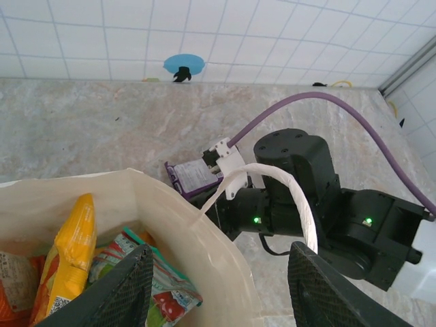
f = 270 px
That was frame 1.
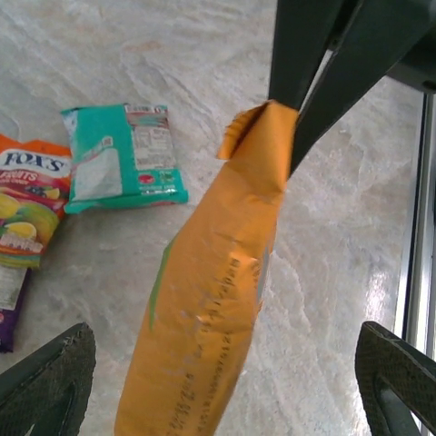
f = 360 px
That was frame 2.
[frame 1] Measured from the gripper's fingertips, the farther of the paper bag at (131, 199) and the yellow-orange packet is the paper bag.
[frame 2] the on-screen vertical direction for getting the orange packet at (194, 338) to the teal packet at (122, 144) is up
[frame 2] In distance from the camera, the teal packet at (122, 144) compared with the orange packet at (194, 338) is farther.
